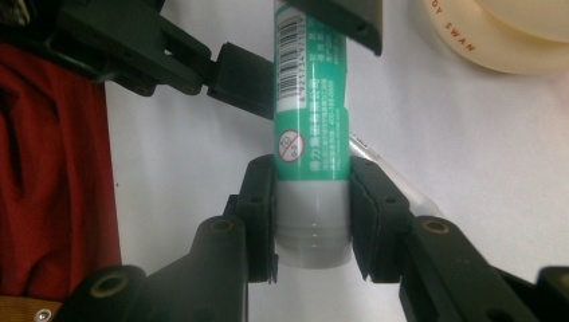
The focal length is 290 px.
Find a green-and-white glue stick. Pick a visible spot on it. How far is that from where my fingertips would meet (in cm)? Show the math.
Where the fingertips would meet: at (307, 177), depth ≈ 11.2 cm
Green-and-white glue stick: at (310, 112), depth ≈ 7.3 cm
Forward = object depth - fingertip depth = 7.3 - 11.2 = -3.9 cm
Right of the fingertips ≈ -0.2 cm
Down from the fingertips ≈ -1.9 cm
Total distance = √(forward² + right² + down²) = √((-3.9)² + (-0.2)² + (-1.9)²) = 4.3 cm
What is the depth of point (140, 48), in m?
0.10
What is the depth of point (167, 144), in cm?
17.1
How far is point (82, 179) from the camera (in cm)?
23.7
